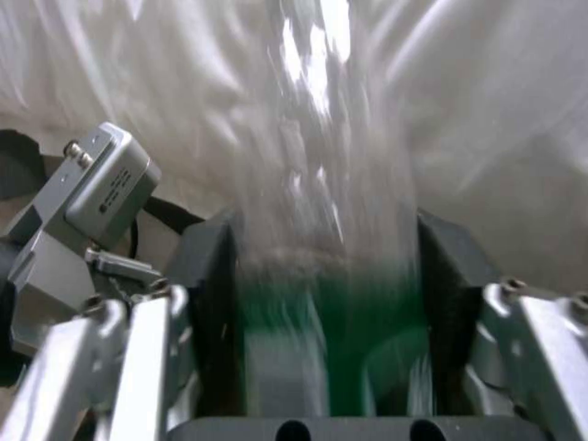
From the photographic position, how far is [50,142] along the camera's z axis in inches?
17.68

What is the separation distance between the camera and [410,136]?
7.07 inches

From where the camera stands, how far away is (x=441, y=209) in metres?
0.181

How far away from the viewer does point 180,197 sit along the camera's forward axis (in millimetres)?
350

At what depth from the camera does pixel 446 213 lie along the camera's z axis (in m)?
0.180

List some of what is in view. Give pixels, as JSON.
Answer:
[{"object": "bottle", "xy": [324, 245]}]

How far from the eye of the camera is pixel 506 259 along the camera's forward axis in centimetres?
16.8
